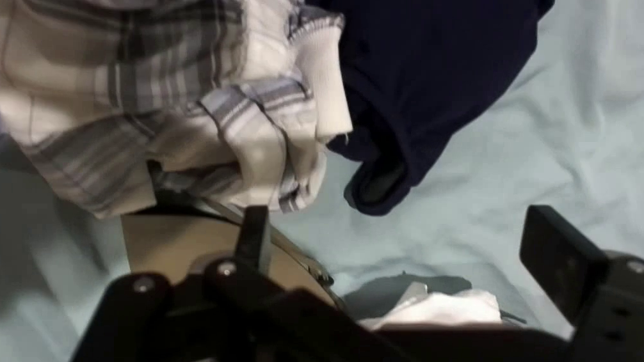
I want to know how far the navy garment at (443, 43) is from the camera. Use centimeters.

30 centimeters.

How far does the camera sit from the white garment at (443, 308) (centimeters)?

36 centimeters.

distance from camera to the plaid shirt at (174, 69) (centimeters)?

24 centimeters.

What's the range from the camera to the spot at pixel (596, 350) (centimeters)?

8 centimeters.

Which of the spot at pixel (515, 314) and the spot at pixel (235, 219) is at the front, depth-wise?

The spot at pixel (235, 219).

Who's closer to the camera, the spot at pixel (638, 245) or the spot at pixel (341, 44)?

The spot at pixel (341, 44).

